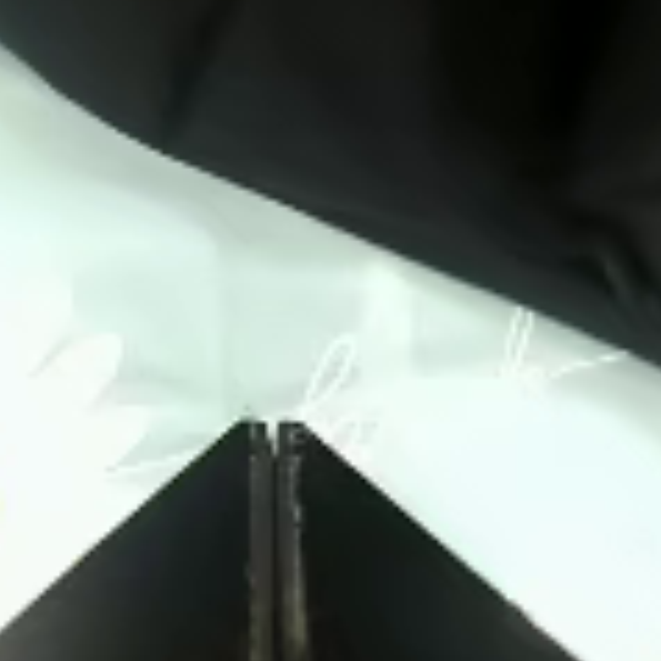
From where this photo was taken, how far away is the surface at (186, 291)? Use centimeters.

about 31.2 cm

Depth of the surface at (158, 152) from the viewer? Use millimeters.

about 303 mm

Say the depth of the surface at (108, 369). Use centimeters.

about 30.3 cm

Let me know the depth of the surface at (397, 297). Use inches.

about 13.8 in

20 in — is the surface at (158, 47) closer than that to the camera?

yes

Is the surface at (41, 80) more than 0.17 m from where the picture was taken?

yes

